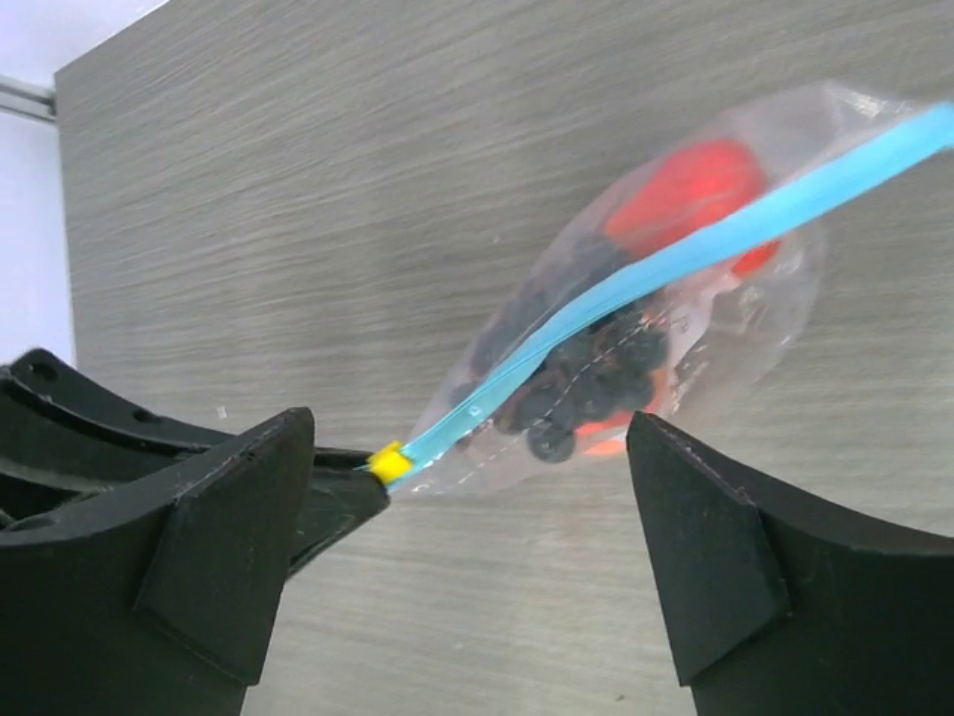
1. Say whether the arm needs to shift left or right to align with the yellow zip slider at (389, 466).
Should be left.
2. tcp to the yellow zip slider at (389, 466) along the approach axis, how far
Around 13 millimetres forward.
